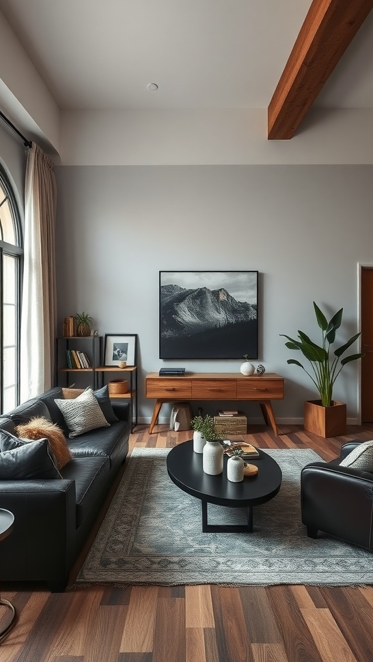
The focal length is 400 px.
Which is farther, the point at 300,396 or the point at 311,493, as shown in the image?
the point at 300,396

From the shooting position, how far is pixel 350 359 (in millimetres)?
4652

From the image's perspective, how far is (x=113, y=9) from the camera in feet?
10.7

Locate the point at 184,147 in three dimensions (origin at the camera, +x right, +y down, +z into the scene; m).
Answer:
(-0.02, -2.24, 4.98)

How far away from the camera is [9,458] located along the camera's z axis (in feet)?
6.70

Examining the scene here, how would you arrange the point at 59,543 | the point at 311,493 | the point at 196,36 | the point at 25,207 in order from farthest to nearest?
the point at 25,207
the point at 196,36
the point at 311,493
the point at 59,543

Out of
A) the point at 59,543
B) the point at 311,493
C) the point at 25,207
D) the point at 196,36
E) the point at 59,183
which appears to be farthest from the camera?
the point at 59,183

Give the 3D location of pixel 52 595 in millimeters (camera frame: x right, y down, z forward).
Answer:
(-641, 1265, 1907)

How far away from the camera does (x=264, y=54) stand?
3.85 m

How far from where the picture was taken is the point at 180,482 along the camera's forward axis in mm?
2450

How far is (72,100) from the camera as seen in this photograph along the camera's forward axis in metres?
4.73

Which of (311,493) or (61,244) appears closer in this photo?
(311,493)

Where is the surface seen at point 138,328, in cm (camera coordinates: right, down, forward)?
(-61, -3, 508)

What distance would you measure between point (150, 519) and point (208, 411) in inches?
99.7

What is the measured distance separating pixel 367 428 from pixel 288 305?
70.4 inches

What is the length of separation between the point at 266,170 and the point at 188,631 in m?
4.77

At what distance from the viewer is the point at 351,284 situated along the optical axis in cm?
507

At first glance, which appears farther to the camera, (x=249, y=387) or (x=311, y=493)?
(x=249, y=387)

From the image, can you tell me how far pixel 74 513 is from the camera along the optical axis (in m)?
2.03

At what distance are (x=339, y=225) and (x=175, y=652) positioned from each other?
15.6 feet

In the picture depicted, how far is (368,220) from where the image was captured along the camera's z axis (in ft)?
16.6

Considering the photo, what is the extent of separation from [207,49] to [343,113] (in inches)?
82.7

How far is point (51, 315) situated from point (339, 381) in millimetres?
3618
